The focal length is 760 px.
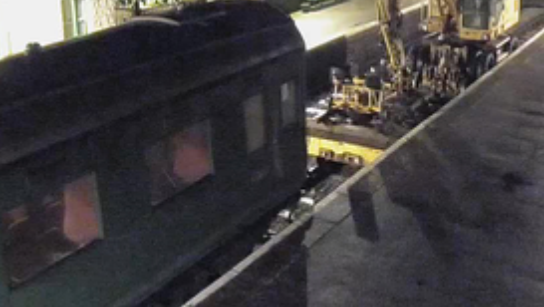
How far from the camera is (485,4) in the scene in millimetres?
20849

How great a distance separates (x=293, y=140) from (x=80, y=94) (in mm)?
4717

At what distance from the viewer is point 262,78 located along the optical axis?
38.4ft

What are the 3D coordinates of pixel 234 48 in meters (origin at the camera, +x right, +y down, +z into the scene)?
(-0.54, -1.53, 11.09)

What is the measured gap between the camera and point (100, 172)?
8.98m

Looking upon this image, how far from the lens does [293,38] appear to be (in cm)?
1247

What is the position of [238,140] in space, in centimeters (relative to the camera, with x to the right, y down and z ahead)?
(-48, -20, 1130)

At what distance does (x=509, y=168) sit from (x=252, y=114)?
4.73 m

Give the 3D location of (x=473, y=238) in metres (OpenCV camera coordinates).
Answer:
(2.85, 1.19, 10.68)

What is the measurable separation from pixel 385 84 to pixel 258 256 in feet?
30.7

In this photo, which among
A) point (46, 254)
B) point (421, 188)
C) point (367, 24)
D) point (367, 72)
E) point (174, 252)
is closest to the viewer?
point (46, 254)

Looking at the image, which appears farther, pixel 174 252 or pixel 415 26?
pixel 415 26

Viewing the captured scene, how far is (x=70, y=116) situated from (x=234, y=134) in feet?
10.2

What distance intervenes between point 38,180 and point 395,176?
21.0 feet

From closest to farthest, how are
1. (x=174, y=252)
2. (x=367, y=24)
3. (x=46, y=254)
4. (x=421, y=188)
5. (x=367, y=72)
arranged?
(x=46, y=254) → (x=174, y=252) → (x=421, y=188) → (x=367, y=72) → (x=367, y=24)

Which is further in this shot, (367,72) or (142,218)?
(367,72)

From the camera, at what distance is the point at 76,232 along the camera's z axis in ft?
29.2

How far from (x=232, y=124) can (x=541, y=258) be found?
466 centimetres

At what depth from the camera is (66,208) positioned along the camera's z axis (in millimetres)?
8777

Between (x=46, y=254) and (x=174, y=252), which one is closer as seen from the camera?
(x=46, y=254)

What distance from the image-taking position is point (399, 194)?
12.1m

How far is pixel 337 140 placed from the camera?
640 inches

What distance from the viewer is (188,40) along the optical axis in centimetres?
1047
